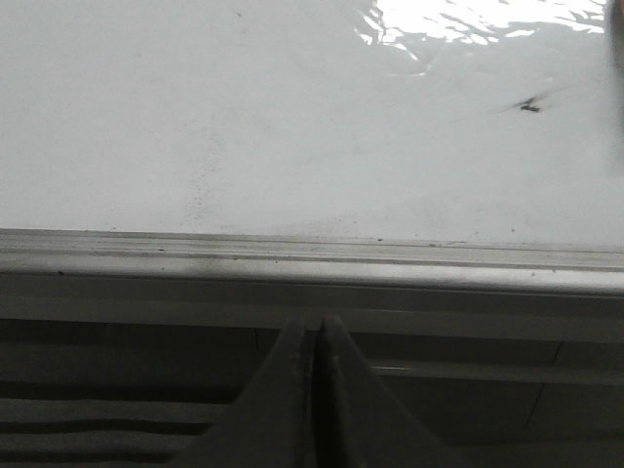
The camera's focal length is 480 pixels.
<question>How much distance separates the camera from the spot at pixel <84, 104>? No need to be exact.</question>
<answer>roughly 22cm</answer>
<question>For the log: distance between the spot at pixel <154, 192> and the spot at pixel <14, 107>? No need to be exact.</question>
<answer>roughly 8cm</answer>
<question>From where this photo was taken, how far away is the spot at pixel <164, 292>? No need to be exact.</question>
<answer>roughly 21cm</answer>
